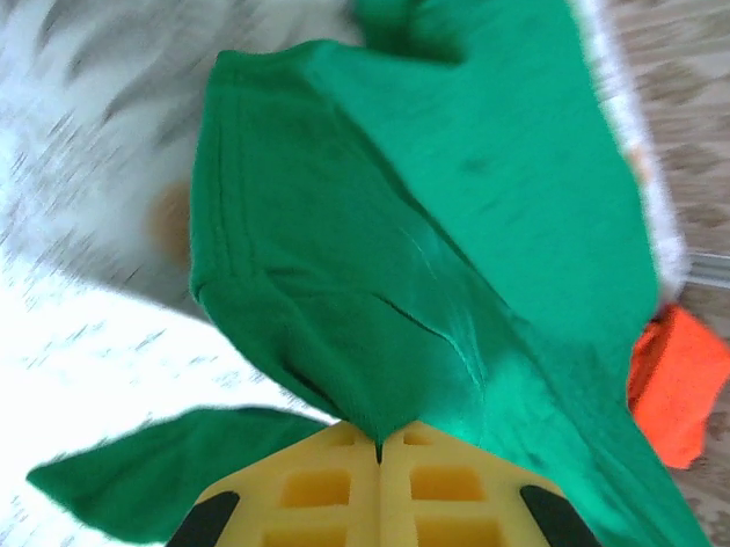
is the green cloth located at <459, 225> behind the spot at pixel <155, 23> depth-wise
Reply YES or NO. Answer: YES.
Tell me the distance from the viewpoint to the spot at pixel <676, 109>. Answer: 54 centimeters.
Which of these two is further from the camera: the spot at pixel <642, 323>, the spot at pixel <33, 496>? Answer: The spot at pixel <642, 323>.
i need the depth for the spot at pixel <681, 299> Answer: 80 centimeters.
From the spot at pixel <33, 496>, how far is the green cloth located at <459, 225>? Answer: 28 centimeters.
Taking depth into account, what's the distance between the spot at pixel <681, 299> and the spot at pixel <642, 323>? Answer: 29 centimeters.
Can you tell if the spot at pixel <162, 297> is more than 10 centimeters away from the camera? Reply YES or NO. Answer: YES.
